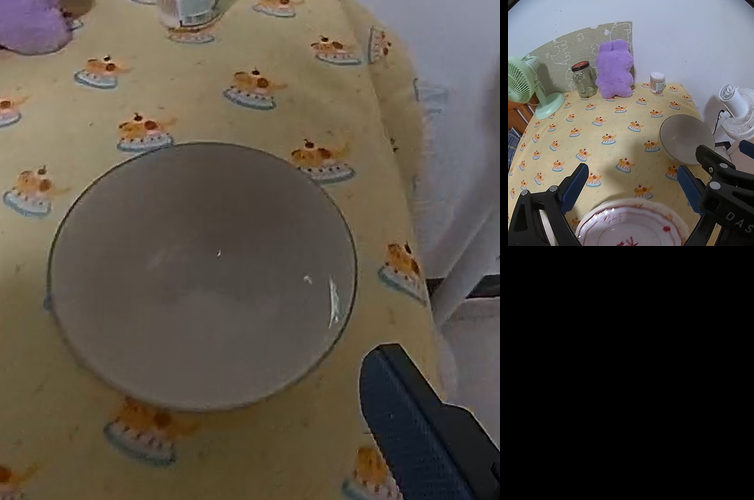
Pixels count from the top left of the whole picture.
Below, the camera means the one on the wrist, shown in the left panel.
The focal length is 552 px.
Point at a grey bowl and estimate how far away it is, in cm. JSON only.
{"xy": [203, 272], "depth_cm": 26.5}
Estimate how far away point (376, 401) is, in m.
0.105
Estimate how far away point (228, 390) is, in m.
0.192
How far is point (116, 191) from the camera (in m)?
0.253
